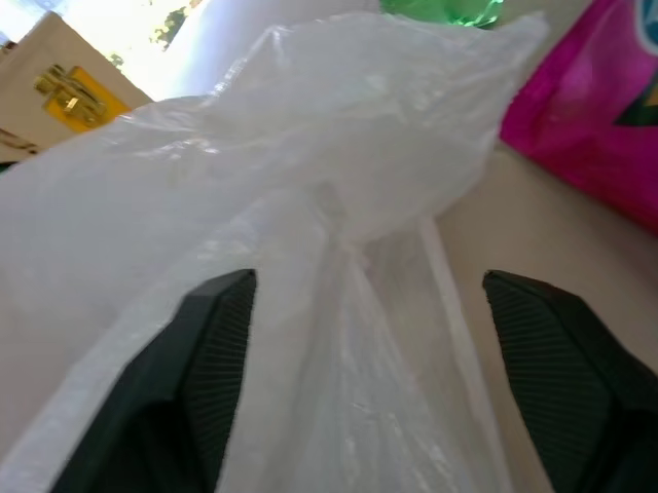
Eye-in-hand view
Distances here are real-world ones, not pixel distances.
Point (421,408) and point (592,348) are 0.07 m apart.
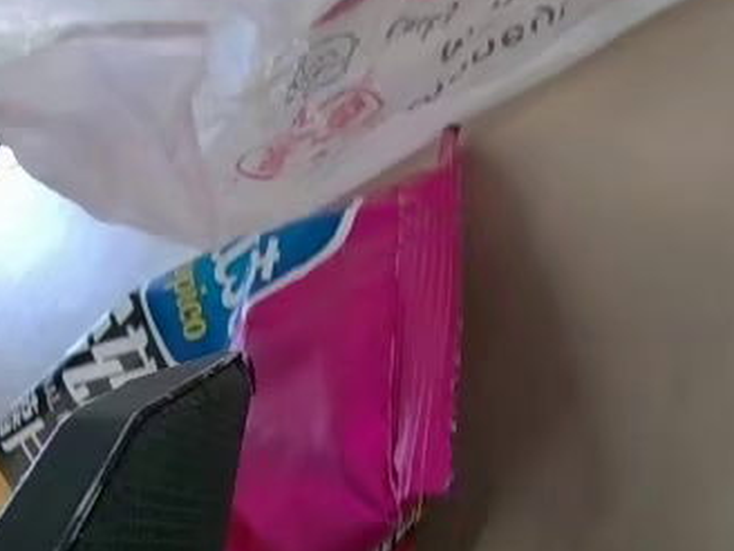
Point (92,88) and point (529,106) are 0.10 m apart.
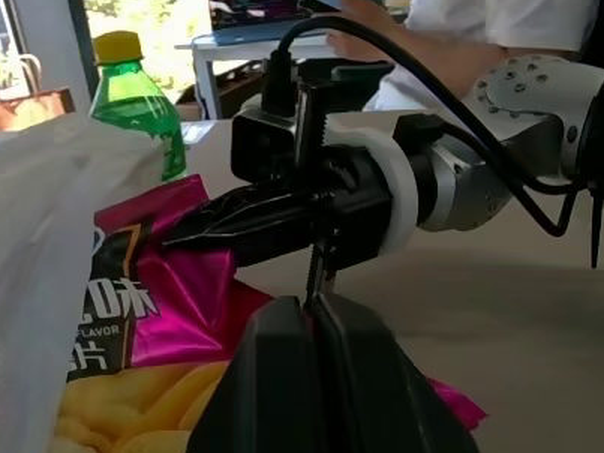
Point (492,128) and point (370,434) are 0.28 m apart.
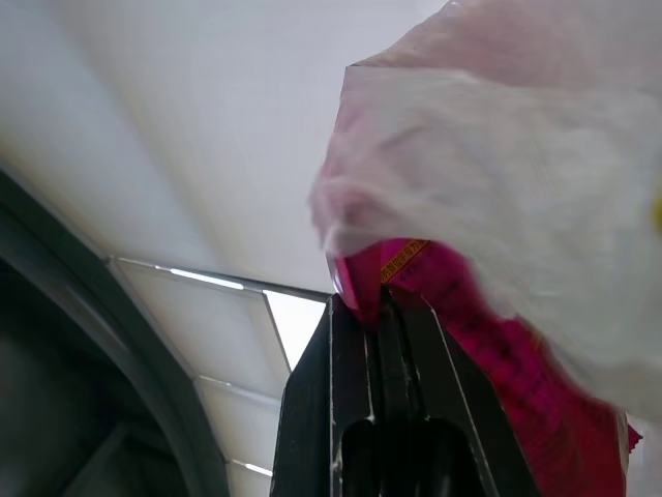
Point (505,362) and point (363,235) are 0.07 m apart.
